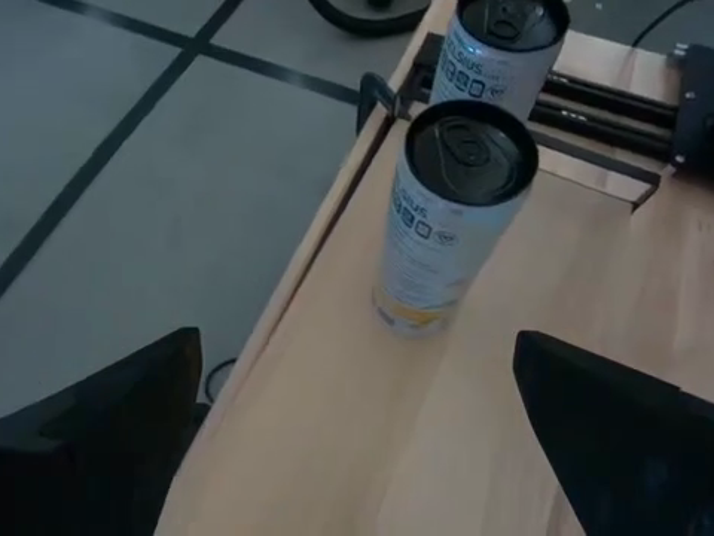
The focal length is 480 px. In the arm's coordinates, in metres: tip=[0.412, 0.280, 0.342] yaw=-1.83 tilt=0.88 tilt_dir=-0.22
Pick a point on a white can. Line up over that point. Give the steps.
White can: pixel (445, 212)
Going straight down, the gripper lands at: (360, 479)
Error right in the image ≈ 0.033 m
Error up in the image ≈ 0.077 m
Image right, in the arm's axes = (cos(yaw), sin(yaw)) = (cos(-1.83), sin(-1.83)) = (-0.256, -0.967)
Image up, in the arm's axes = (-sin(yaw), cos(yaw)) = (0.967, -0.256)
Move = error right × image right + error up × image up = 0.033 × (-0.256, -0.967) + 0.077 × (0.967, -0.256) = (0.066, -0.052) m
Goal = tip + move = (0.412, 0.280) + (0.066, -0.052) = (0.478, 0.228) m
Length of the move = √(0.066² + (-0.052)²) = 0.084 m
Lined up before the move (within 0.02 m)? 0.084 ≥ 0.02, so no
